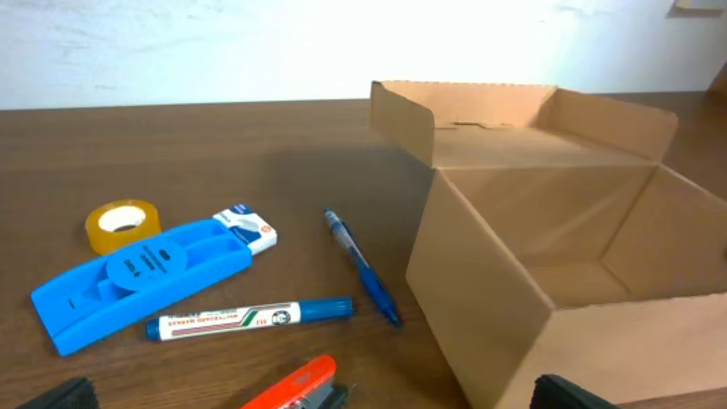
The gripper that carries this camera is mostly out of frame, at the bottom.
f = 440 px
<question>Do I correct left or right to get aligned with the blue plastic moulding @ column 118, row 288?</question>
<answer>Left</answer>
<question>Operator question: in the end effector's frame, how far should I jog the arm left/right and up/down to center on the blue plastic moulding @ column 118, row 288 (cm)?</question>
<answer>Left: 13.2 cm / down: 8.3 cm</answer>
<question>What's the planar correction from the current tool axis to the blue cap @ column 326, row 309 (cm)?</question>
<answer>Right: 0.6 cm / down: 10.6 cm</answer>
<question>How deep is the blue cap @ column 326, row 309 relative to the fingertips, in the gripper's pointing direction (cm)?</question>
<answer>Roughly 18.8 cm</answer>
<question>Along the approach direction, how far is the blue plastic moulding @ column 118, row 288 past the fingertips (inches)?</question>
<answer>Roughly 7.0 in</answer>
